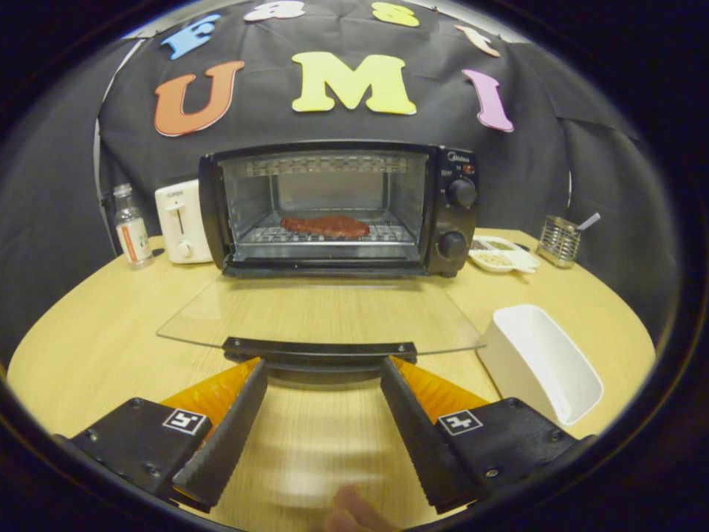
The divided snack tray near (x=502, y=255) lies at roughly 38.4cm from the camera.
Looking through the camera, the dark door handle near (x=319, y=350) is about 14.2cm away.
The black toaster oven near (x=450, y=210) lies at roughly 26.5cm from the camera.
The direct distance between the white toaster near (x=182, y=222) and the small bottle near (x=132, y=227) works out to 13.8cm.
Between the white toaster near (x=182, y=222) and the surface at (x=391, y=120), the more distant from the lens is the surface at (x=391, y=120).
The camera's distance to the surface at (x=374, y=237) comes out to 32.9cm.
